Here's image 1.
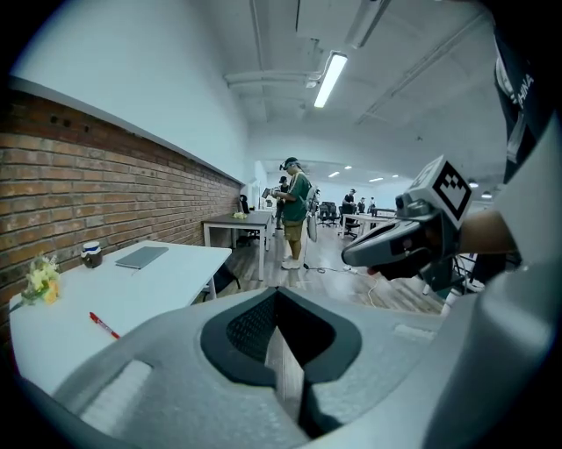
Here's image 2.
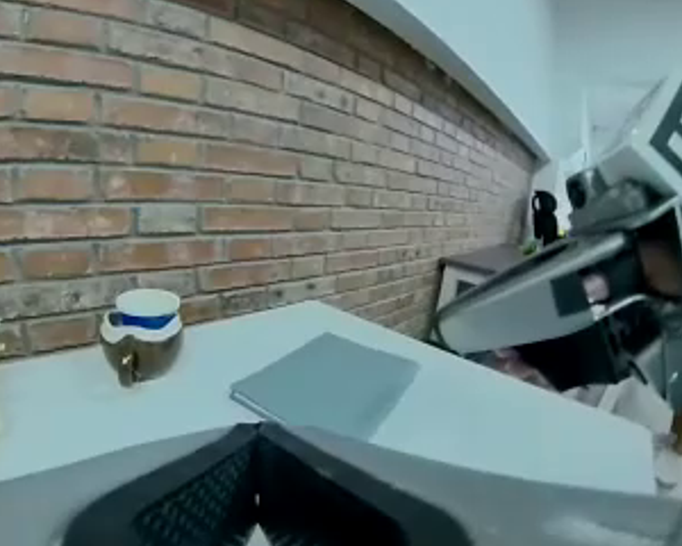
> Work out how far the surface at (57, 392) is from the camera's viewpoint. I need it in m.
Approx. 0.28 meters.
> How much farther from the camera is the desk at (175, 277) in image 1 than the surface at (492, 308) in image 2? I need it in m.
0.18 meters.
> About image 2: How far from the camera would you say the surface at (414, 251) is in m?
Approx. 1.27 meters.
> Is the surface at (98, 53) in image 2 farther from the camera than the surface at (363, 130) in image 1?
No.
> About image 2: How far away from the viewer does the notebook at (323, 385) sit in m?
Approx. 0.40 meters.
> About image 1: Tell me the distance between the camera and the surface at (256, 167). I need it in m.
Approx. 3.33 meters.
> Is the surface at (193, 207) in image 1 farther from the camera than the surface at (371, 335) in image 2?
Yes.
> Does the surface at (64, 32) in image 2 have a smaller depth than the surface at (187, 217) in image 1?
Yes.
